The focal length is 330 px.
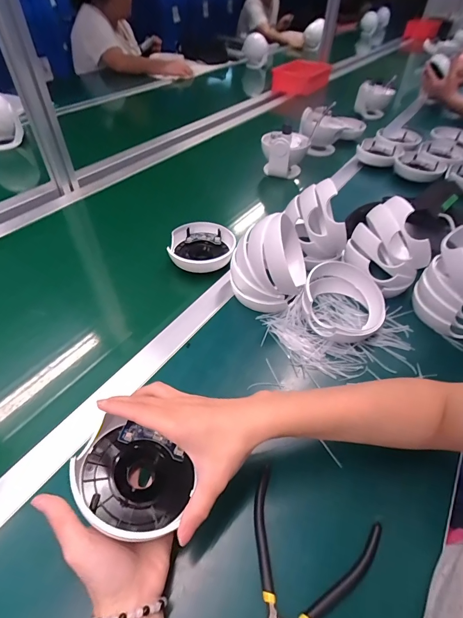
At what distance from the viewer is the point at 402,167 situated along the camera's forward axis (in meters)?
0.823

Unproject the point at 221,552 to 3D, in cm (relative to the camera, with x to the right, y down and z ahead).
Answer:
(-0.9, 22.2, 30.0)

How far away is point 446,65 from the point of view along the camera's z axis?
1.225 metres

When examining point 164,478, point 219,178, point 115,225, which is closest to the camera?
point 164,478

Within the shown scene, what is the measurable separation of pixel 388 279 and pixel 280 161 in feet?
1.413

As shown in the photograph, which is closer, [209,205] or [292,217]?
[292,217]

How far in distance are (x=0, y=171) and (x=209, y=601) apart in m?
1.129

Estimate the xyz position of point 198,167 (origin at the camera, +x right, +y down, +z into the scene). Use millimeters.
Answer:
(-108, -455, 1060)

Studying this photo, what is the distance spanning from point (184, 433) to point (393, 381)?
0.213 metres

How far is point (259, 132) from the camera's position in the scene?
99.4 centimetres

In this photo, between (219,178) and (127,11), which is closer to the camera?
(219,178)

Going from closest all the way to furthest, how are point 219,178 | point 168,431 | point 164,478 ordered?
point 168,431 → point 164,478 → point 219,178

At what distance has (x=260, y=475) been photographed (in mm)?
353

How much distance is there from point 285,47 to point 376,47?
22.76 inches

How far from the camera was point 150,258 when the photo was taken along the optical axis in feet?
3.449

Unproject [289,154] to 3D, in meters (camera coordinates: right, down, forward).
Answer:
(0.138, -0.363, 0.772)

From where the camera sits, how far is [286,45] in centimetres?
199.5

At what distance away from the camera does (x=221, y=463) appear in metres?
0.263

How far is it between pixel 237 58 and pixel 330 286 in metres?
1.733

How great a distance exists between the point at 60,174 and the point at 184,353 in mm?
538

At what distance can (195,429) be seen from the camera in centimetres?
27.0

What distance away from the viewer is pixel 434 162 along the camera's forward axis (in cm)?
83.3

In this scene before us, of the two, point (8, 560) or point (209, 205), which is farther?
point (209, 205)
